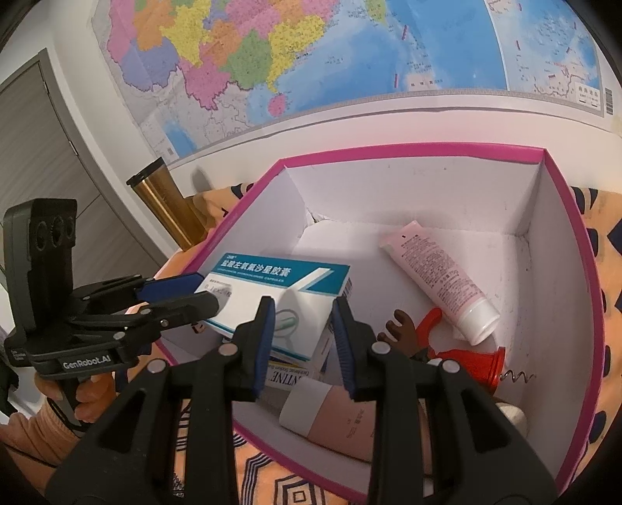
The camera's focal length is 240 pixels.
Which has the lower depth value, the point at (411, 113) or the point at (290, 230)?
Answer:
point at (411, 113)
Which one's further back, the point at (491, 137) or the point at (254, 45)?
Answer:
point at (254, 45)
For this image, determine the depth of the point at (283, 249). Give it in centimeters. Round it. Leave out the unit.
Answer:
30
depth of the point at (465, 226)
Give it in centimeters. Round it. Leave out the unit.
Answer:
21
